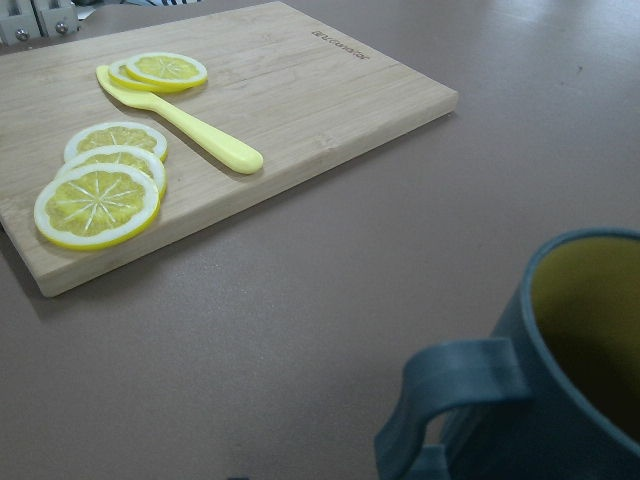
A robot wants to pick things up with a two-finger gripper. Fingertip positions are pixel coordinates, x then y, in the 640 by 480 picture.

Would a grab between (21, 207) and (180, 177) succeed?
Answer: Yes

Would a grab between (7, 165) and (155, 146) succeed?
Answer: No

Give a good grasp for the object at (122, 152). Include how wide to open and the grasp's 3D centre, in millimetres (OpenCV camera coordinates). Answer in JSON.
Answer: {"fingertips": [[23, 196], [185, 199]], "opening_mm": 82, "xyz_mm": [-113, -24, 245]}

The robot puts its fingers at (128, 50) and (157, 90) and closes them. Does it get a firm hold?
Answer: No

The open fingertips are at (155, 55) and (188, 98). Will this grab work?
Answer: Yes

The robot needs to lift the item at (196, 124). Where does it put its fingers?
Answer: [[123, 125], [208, 108]]

